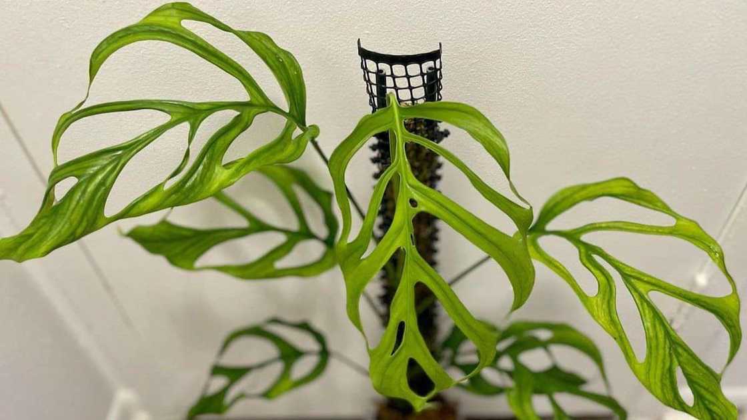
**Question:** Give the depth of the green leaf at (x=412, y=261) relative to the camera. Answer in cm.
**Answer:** roughly 66.9 centimetres

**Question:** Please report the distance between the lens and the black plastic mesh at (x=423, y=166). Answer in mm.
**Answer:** roughly 790 millimetres

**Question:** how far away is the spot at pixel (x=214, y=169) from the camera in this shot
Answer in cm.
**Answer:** roughly 68.4 centimetres

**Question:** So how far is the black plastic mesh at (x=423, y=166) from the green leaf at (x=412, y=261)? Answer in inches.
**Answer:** roughly 5.6 inches

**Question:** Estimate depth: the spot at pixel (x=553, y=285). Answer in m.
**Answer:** roughly 0.986 metres

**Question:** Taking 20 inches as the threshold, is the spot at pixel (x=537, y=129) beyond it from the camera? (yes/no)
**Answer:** yes

